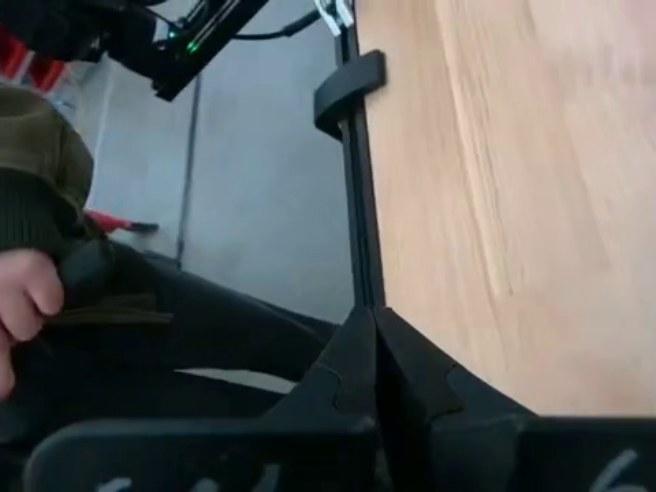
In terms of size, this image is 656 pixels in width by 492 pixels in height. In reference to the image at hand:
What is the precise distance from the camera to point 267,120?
1.94 m

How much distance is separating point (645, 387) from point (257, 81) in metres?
2.16

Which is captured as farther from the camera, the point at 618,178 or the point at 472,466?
the point at 618,178

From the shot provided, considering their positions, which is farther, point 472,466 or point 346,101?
point 346,101

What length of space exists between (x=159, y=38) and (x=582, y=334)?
47.9 cm

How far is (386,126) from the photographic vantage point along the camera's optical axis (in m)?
0.26

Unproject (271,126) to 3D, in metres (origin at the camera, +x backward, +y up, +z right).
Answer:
(-1.916, 0.514, -0.243)

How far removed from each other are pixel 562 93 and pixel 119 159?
3477 millimetres

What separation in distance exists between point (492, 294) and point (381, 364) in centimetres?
12.3

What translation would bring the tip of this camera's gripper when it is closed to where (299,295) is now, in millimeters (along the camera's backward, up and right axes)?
(-1423, -153, -108)

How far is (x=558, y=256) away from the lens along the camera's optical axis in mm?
175

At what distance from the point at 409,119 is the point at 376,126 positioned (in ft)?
0.08

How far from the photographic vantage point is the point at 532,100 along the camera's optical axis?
0.20 m

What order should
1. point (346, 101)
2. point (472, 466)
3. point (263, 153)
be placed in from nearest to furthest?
point (472, 466)
point (346, 101)
point (263, 153)

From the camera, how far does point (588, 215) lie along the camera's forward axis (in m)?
0.17

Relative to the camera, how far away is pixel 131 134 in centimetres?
318.4

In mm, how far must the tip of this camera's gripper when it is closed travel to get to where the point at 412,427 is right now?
39

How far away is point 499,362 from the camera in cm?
18.1

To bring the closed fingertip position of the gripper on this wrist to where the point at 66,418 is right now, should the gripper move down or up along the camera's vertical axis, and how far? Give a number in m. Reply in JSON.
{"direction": "down", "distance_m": 0.153}

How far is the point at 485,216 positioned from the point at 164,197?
2.51 meters

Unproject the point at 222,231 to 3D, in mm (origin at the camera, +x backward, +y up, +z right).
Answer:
(-2002, 64, -475)

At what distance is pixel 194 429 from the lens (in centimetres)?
3.5

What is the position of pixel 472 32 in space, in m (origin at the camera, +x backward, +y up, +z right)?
(-0.233, 0.113, 0.076)

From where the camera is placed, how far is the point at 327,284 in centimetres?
144.6

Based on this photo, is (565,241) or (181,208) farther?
(181,208)

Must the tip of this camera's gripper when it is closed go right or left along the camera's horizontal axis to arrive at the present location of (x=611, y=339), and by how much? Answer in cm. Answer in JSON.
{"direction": "right", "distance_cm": 8.9}

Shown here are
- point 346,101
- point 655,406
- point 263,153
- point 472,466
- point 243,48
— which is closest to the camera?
point 472,466
